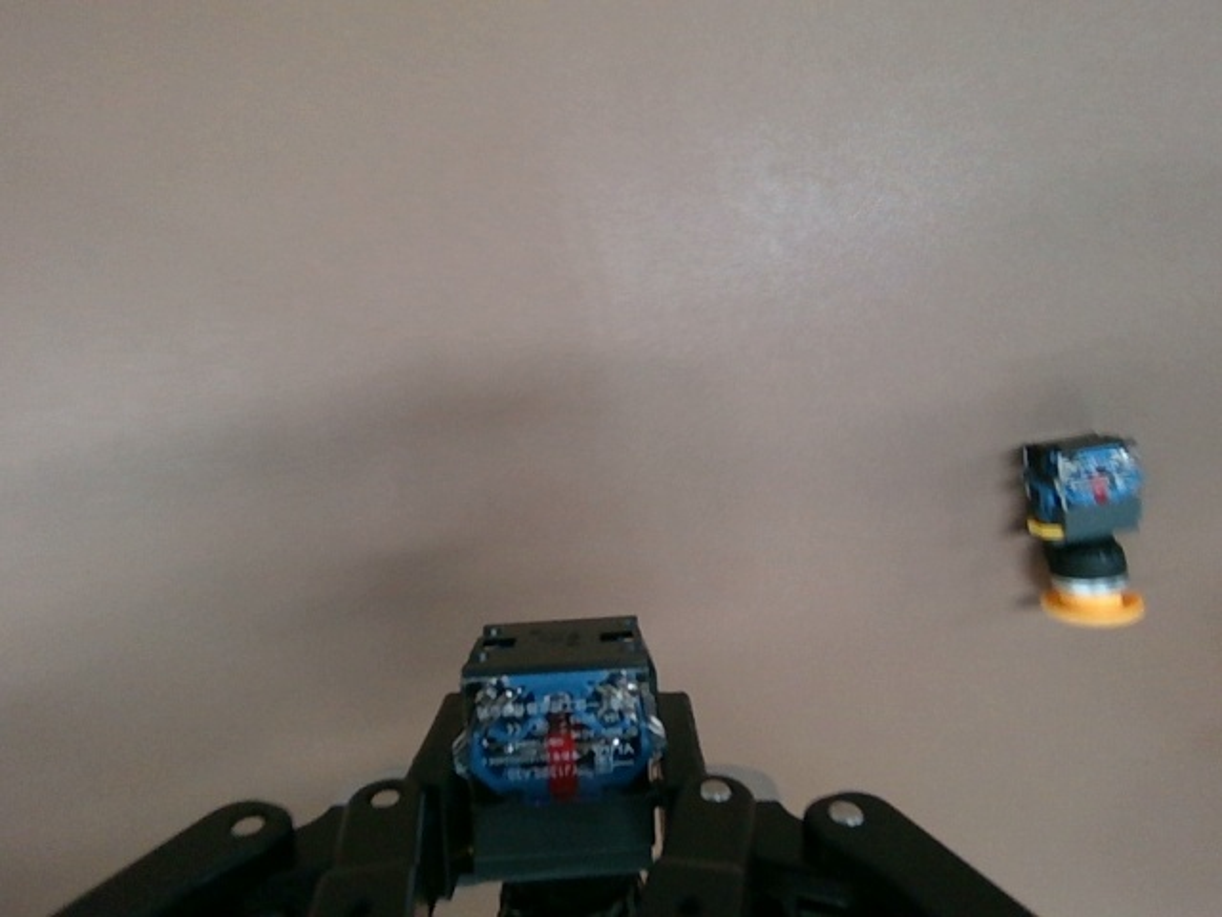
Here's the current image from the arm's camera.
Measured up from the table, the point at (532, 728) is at 20.0cm.
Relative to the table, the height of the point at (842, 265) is 0.0cm.
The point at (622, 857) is 20.6cm above the table.
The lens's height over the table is 31.9cm.
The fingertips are 17.1cm off the table.
